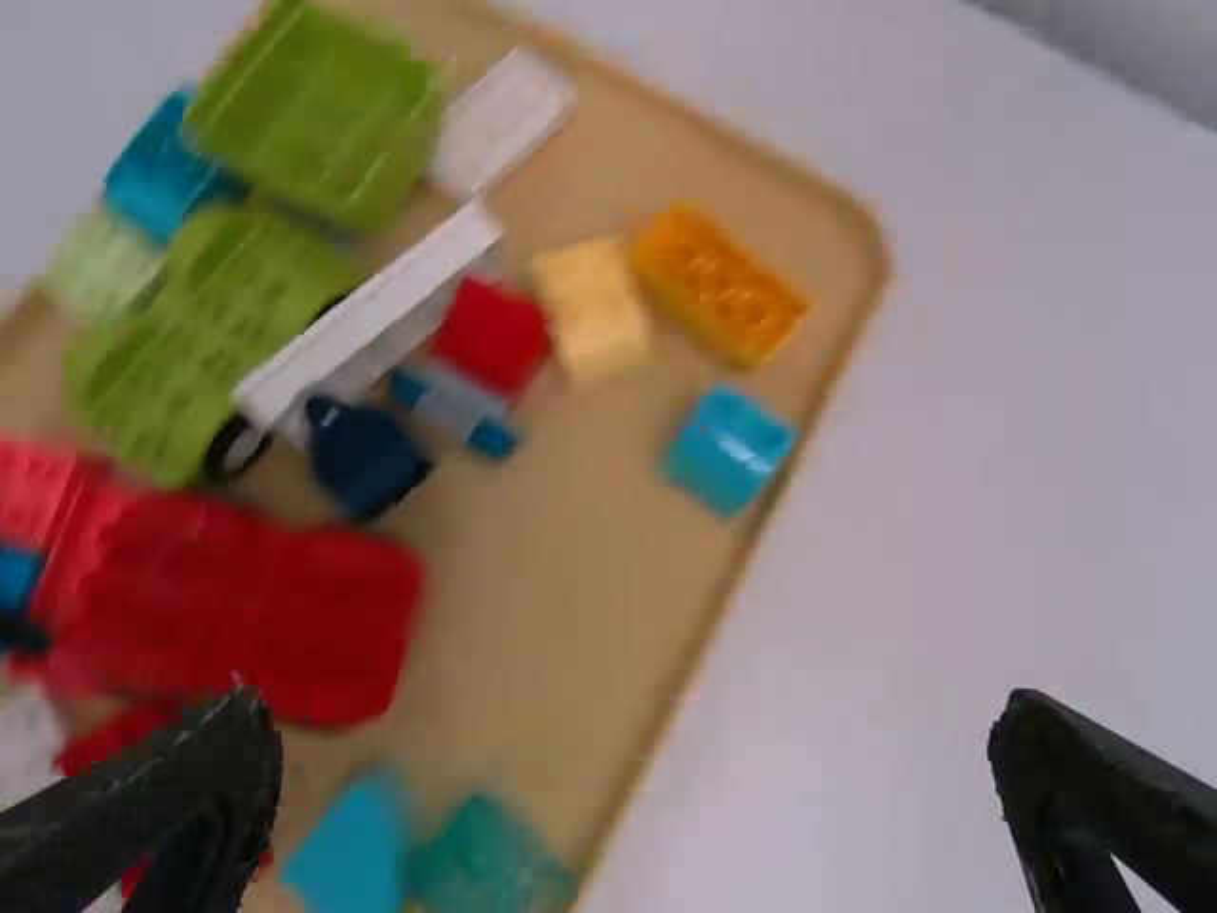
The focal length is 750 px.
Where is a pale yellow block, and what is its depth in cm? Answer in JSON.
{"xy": [584, 280], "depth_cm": 26.2}
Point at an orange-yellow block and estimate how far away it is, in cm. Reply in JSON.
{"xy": [704, 276], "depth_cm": 26.7}
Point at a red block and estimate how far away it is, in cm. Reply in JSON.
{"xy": [491, 337], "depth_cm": 24.9}
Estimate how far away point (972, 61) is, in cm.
32.5
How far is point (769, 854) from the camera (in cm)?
24.8
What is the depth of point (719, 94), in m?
0.311
